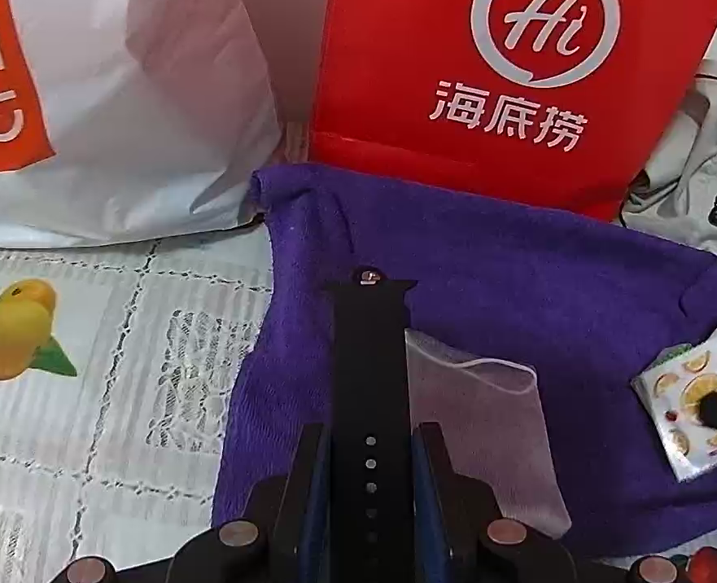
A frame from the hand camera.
Q: how far is point (250, 193) from point (42, 481) in real life
A: around 18.6 centimeters
Q: the camera and point (130, 142) more than 40 centimeters apart?
A: no
Q: What is the depth value of point (538, 364)?
A: around 26.9 centimeters
